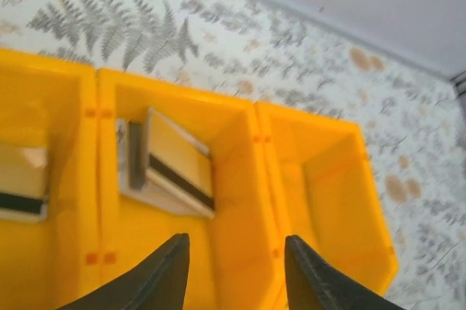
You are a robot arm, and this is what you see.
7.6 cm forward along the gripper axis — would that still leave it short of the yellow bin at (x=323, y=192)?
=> yes
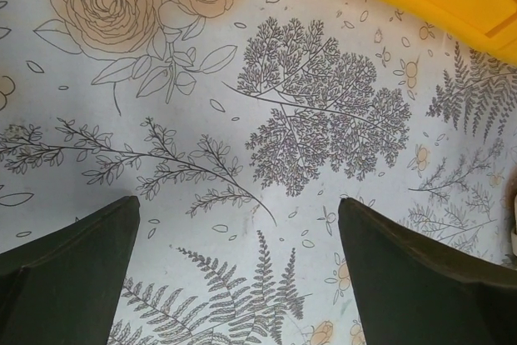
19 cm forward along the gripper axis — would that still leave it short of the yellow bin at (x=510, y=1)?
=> no
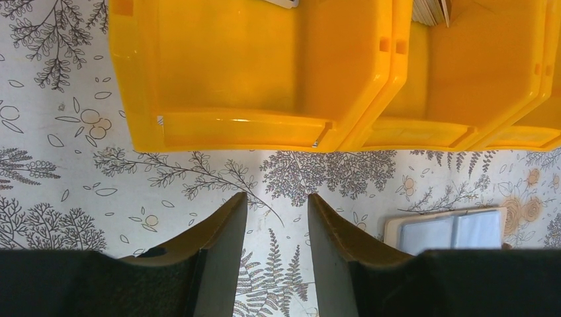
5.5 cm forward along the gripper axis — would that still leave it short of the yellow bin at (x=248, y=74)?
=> yes
